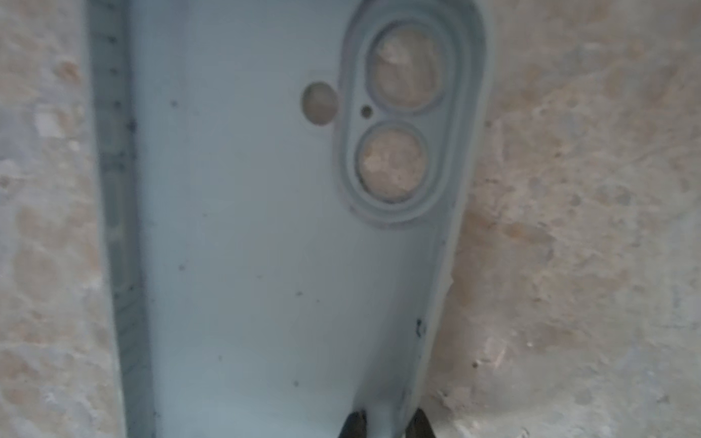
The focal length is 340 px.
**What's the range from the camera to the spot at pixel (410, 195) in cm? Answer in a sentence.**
The estimated depth of the spot at pixel (410, 195) from the camera is 7.9 centimetres.

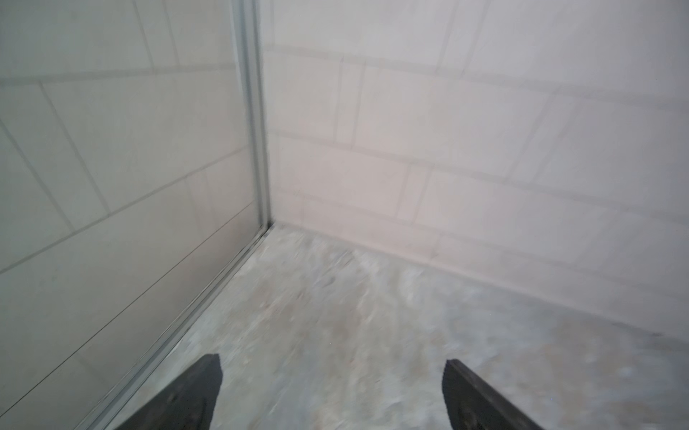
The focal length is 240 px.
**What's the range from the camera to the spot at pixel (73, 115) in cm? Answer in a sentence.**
The estimated depth of the spot at pixel (73, 115) from the camera is 22.8 centimetres.

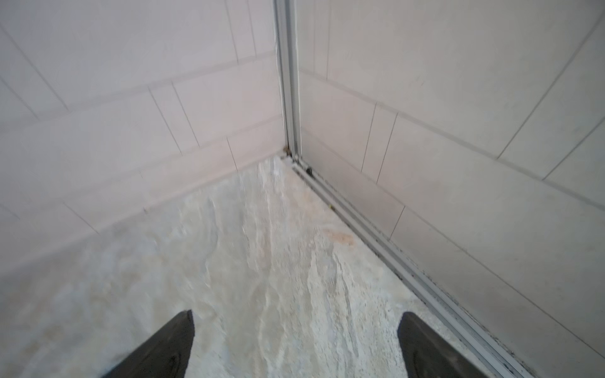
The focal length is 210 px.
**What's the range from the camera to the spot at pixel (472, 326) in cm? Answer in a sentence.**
The estimated depth of the spot at pixel (472, 326) from the camera is 26.9 centimetres.

